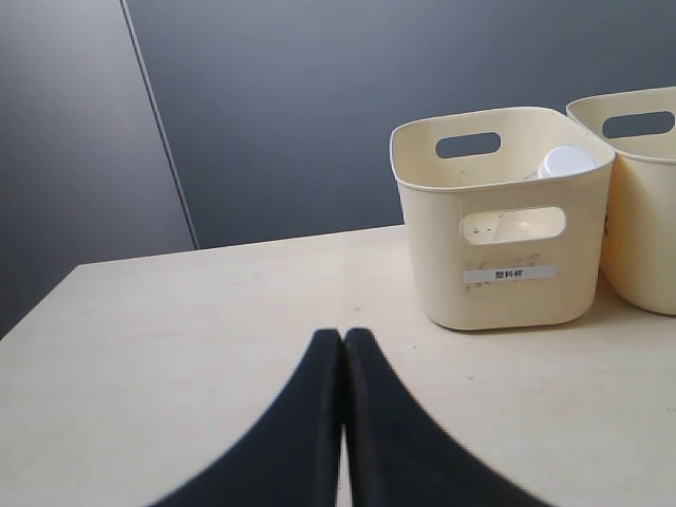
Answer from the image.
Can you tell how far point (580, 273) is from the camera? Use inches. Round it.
Roughly 18 in from the viewpoint.
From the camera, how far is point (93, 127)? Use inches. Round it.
Depth: 41 in.
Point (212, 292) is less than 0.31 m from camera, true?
no
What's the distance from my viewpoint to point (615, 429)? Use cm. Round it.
37 cm.
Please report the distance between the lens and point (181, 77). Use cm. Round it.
Maybe 100 cm.
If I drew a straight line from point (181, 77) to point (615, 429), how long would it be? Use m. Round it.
Roughly 0.91 m in a straight line.
